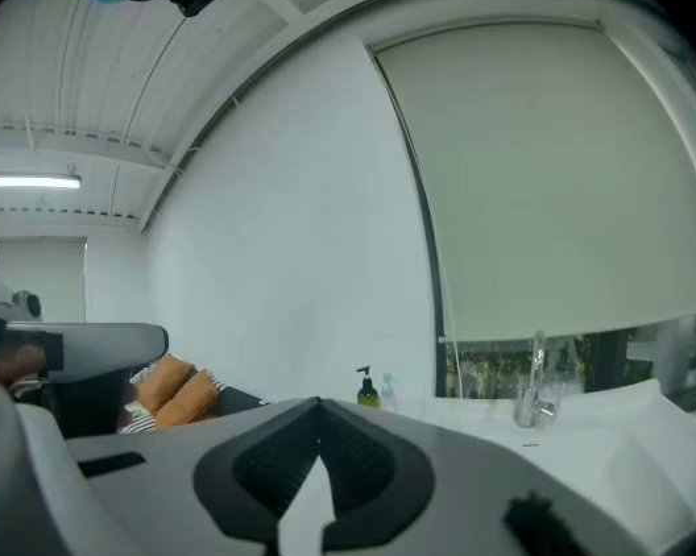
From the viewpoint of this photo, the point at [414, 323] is 0.552 metres away.
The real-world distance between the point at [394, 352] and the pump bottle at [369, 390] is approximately 0.149 metres.
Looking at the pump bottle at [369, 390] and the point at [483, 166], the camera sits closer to the pump bottle at [369, 390].
